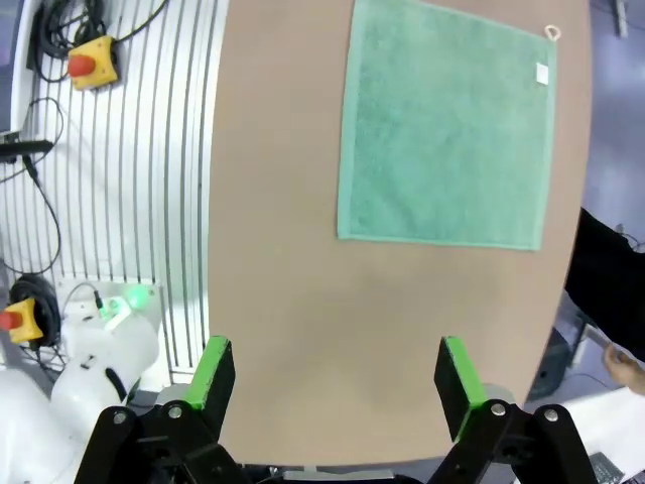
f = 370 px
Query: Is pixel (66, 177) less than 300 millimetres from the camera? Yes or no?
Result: no
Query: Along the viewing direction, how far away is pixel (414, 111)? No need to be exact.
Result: Looks like 455 millimetres.
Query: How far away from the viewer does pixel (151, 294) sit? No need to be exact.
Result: Approximately 618 millimetres.
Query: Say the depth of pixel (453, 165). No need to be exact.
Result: 480 millimetres, roughly.
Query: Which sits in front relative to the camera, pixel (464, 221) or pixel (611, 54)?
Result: Looks like pixel (464, 221).
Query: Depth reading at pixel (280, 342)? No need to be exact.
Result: It's roughly 524 millimetres from the lens.
